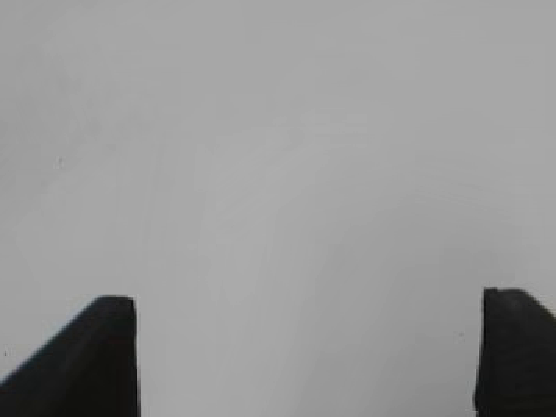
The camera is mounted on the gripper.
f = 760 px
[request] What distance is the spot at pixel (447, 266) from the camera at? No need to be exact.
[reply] I'd say 40cm.
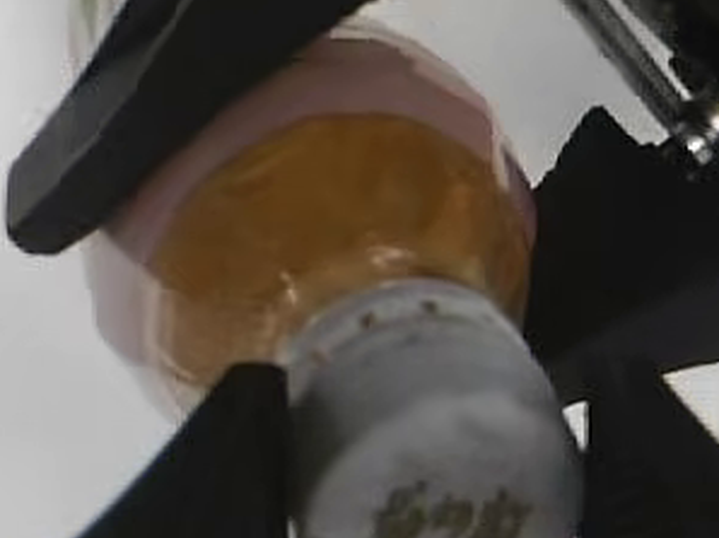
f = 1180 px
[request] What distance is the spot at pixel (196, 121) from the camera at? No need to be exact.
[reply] I'd say 14cm.
